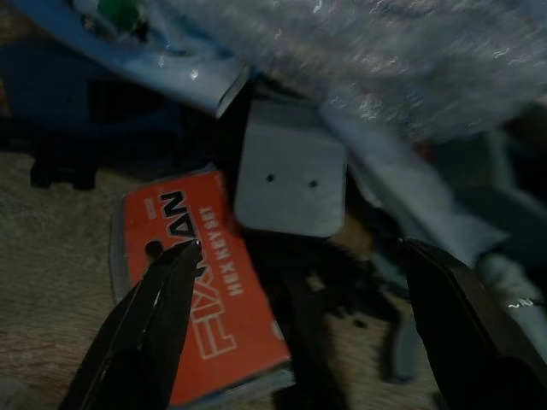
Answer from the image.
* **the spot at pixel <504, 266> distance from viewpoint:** 17.1 cm
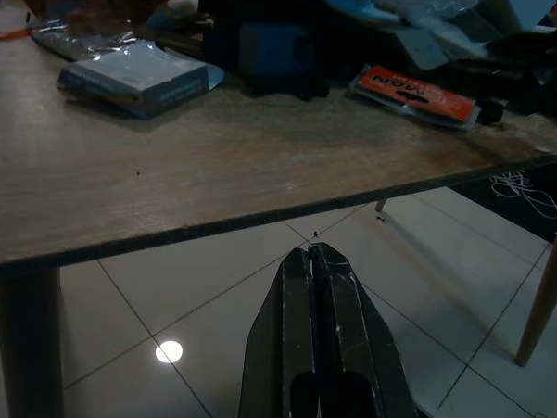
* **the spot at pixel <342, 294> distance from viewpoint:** 7.9 cm
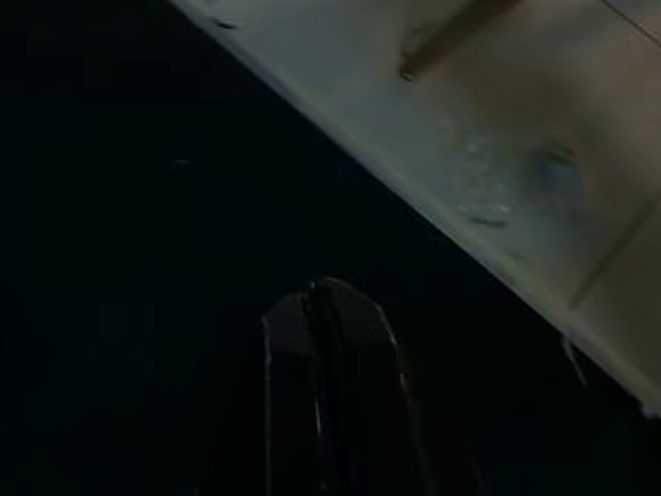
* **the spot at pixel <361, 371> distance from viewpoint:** 8.2 cm
